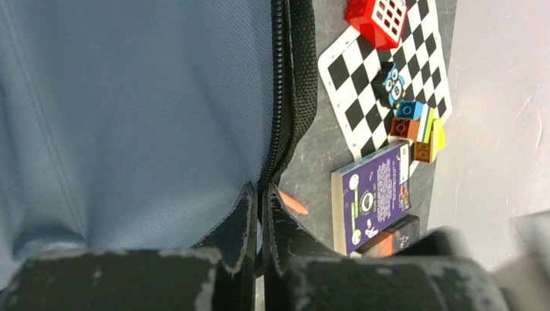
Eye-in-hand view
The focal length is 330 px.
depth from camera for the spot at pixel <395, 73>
approx. 52.0 cm
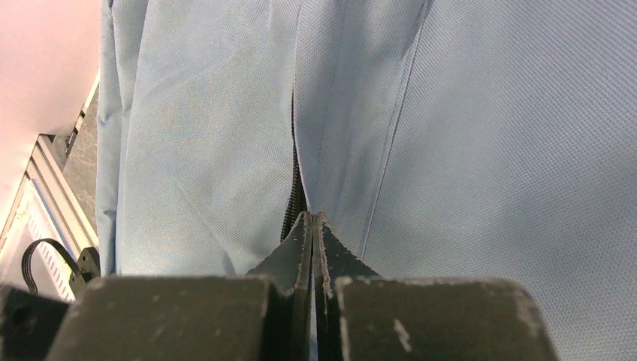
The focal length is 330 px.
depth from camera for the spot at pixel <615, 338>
approx. 11.0 cm
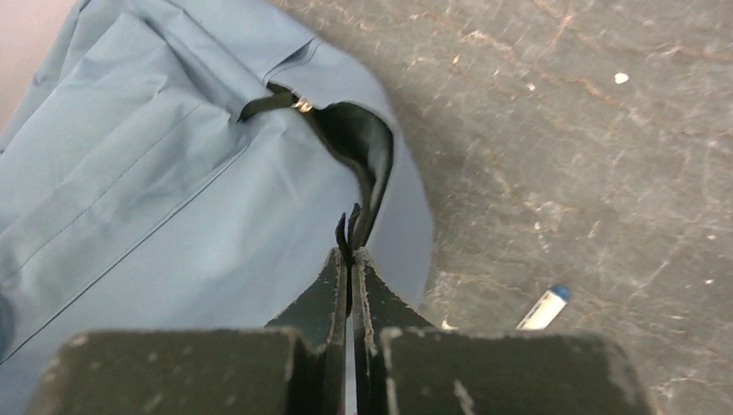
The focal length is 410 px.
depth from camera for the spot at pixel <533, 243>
approx. 27.6 cm
